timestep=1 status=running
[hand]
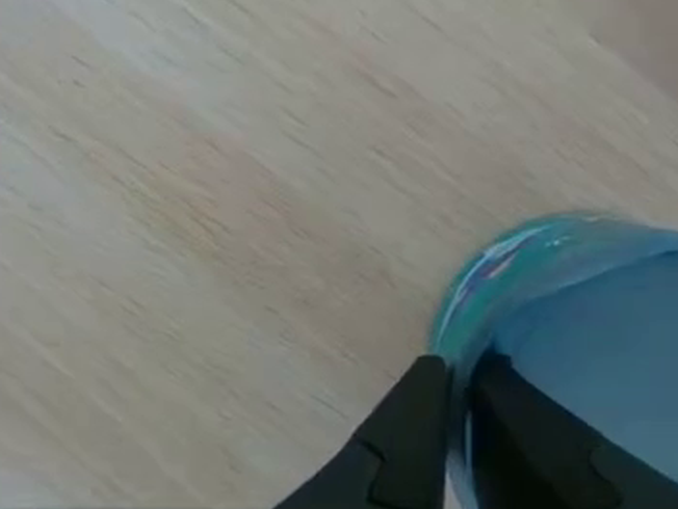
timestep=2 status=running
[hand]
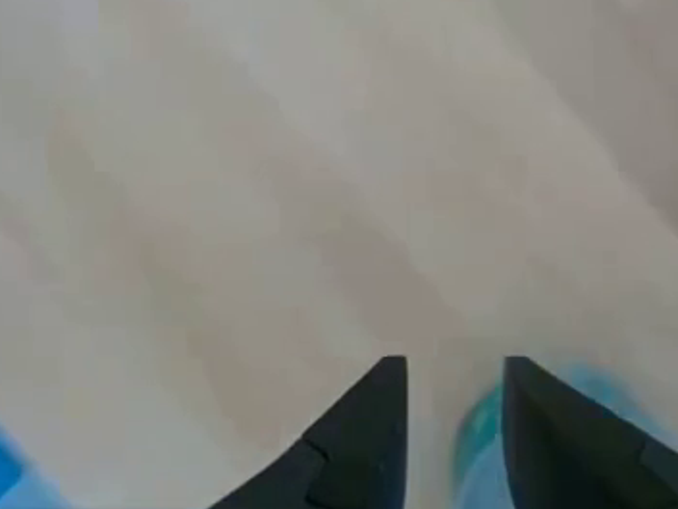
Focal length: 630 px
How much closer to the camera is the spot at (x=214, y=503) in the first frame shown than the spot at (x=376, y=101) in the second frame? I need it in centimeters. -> 3.4 centimetres
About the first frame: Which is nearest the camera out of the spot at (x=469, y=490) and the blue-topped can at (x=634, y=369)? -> The spot at (x=469, y=490)
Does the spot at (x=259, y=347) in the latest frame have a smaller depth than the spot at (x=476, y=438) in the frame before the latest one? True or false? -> False
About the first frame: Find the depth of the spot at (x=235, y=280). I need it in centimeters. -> ~12.8 centimetres
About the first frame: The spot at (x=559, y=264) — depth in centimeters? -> ~10.5 centimetres
